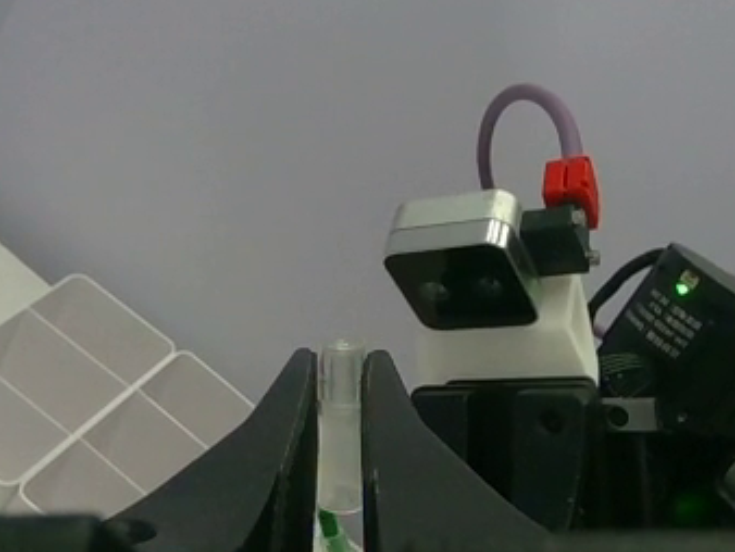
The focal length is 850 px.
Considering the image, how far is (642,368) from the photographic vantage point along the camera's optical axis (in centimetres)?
31.3

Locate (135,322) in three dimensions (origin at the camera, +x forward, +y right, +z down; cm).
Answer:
(61.7, -16.8, 3.4)

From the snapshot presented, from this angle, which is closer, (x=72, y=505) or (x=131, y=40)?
(x=72, y=505)

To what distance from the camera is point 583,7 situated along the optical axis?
2.417 feet

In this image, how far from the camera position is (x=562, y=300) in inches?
10.45

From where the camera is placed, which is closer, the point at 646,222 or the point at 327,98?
the point at 646,222

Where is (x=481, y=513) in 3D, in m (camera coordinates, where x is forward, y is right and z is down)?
(0.076, 0.010, 0.021)

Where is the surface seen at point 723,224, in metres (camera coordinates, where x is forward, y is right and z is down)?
(0.720, 0.305, -0.044)

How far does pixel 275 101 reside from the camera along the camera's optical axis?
82.9 cm

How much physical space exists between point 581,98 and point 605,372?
18.83 inches

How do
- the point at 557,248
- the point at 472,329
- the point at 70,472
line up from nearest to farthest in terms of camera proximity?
the point at 557,248, the point at 472,329, the point at 70,472

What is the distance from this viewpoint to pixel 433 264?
258mm

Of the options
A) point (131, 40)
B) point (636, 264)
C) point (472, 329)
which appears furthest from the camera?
point (131, 40)

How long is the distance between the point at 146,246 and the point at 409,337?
0.963ft

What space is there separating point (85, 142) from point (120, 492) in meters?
0.481

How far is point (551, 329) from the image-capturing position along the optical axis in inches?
10.46

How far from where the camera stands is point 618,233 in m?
0.747

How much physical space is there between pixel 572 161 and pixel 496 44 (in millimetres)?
525

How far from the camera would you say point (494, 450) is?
0.253 m

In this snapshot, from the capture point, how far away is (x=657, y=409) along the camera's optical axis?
1.027 ft

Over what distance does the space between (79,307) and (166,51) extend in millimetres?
345

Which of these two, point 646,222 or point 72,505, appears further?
point 646,222

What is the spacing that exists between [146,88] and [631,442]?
727 mm
